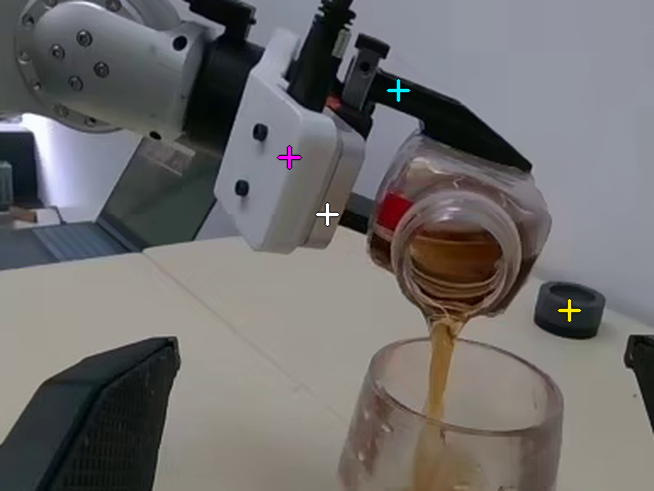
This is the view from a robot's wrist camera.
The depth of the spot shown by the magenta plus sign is 19.7 cm.
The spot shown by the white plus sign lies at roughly 21.0 cm from the camera.
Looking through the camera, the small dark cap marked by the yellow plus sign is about 60.9 cm away.
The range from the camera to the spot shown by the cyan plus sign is 24.9 cm.
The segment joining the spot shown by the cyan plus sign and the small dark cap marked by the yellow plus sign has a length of 42.6 cm.
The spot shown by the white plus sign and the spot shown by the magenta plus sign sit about 2.4 cm from each other.
